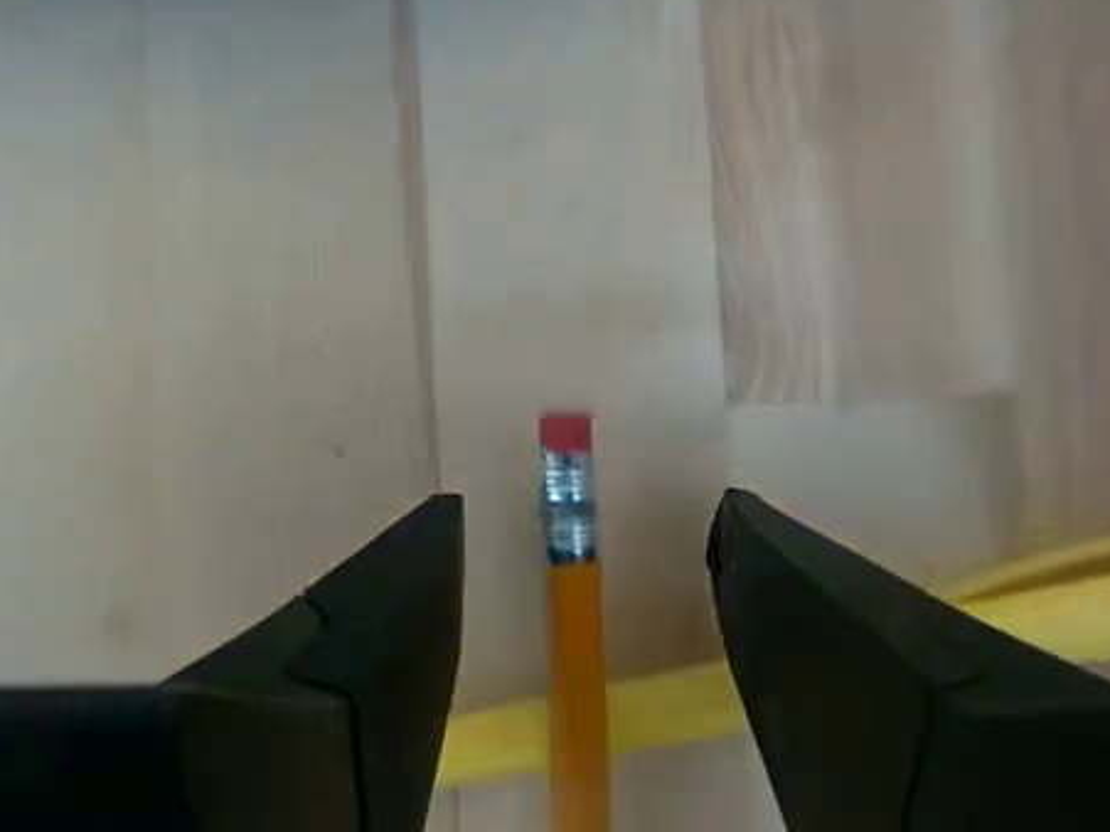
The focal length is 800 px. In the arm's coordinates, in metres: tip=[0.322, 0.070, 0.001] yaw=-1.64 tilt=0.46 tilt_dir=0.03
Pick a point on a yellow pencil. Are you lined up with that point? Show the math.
Yellow pencil: pixel (577, 673)
Where the gripper would land: (585, 524)
Gap right in the image ≈ -0.002 m
Gap up in the image ≈ -0.021 m
Image right, in the arm's axes = (cos(yaw), sin(yaw)) = (cos(-1.64), sin(-1.64)) = (-0.069, -0.998)
Image up, in the arm's axes = (-sin(yaw), cos(yaw)) = (0.998, -0.069)
Move = gap right × image right + gap up × image up = -0.002 × (-0.069, -0.998) + (-0.021) × (0.998, -0.069) = (-0.021, 0.003) m
Target = tip + move = (0.322, 0.070) + (-0.021, 0.003) = (0.301, 0.073) m
Length of the move = √((-0.021)² + 0.003²) = 0.021 m
Lined up (within 0.02 m)? 0.021 ≥ 0.02, so no
